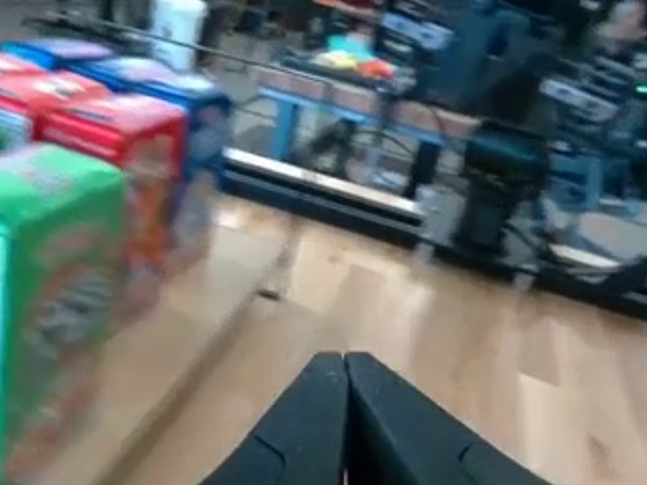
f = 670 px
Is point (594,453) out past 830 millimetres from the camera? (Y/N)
N
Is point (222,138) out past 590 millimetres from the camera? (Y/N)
N
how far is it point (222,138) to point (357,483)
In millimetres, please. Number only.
369
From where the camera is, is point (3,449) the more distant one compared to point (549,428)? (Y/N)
N
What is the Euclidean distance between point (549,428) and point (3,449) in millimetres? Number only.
374
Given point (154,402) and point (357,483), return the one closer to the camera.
point (357,483)
